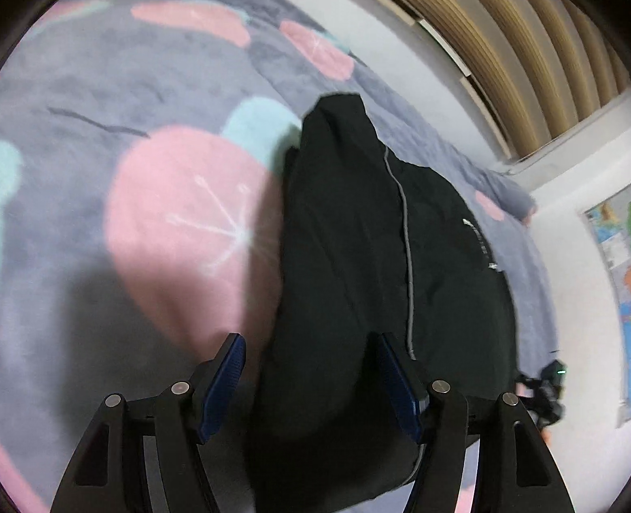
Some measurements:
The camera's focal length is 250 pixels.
[INFO] distance camera to the spot at pixel (425, 345): 14.2 centimeters
[INFO] spatial distance the spot at pixel (177, 399) to the spot at pixel (170, 216): 10.2 centimeters
[INFO] true distance the spot at pixel (425, 345) to the spot at pixel (318, 96): 34.5 centimeters
[INFO] shallower of the spot at pixel (257, 206) and the spot at pixel (177, 399): the spot at pixel (177, 399)
